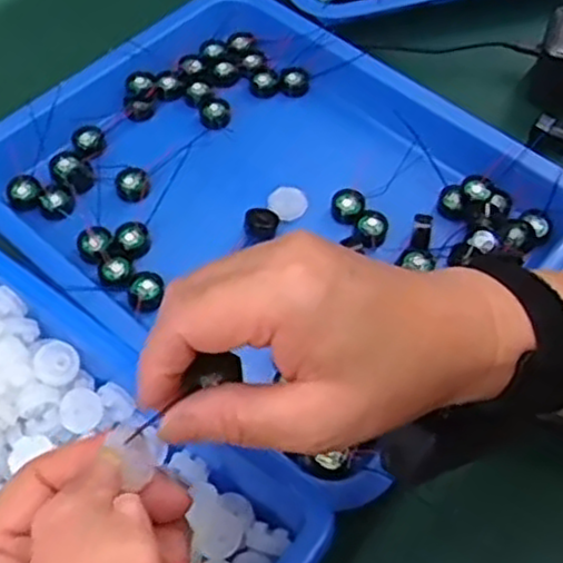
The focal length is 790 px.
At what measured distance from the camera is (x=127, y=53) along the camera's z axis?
53.9cm

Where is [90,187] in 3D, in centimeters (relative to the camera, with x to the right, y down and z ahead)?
(-12.2, -6.0, 50.6)

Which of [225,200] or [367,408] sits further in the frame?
[225,200]

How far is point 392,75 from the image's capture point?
53.2 centimetres

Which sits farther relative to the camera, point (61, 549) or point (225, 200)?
point (225, 200)

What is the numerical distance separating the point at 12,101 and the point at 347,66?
270 mm

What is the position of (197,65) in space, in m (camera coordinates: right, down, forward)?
(-0.061, -0.158, 0.568)

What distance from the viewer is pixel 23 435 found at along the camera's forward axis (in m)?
0.398

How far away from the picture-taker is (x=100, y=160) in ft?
1.711

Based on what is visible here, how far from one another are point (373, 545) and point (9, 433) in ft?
0.605

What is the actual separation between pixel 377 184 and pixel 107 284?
178 mm

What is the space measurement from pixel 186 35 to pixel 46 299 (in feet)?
0.838

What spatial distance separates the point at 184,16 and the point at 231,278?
1.186 ft

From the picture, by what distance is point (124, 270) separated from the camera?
0.473 metres

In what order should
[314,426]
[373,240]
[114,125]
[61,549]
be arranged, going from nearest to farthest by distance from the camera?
[61,549], [314,426], [373,240], [114,125]

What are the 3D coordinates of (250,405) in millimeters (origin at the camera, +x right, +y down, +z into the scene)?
(-10, 41, 274)

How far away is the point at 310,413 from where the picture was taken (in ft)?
0.880

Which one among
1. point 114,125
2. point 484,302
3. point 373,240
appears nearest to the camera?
point 484,302

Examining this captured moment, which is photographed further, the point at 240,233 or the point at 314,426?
the point at 240,233

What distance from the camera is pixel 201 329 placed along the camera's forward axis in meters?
0.264

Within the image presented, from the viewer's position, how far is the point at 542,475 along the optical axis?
0.409 metres

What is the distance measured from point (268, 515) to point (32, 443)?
4.64 inches

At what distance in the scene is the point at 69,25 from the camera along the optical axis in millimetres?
621
